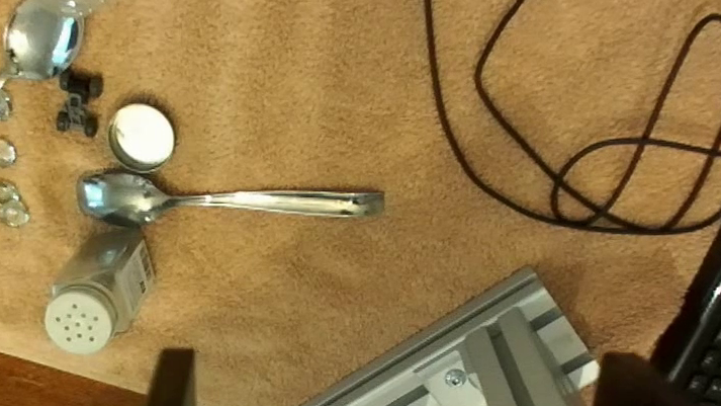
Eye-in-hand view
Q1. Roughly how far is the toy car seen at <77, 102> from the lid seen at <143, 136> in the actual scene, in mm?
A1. 45 mm

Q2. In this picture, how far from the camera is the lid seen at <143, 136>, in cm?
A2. 48 cm

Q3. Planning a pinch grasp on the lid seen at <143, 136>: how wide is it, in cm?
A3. 4 cm

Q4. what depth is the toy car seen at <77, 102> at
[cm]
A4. 47 cm

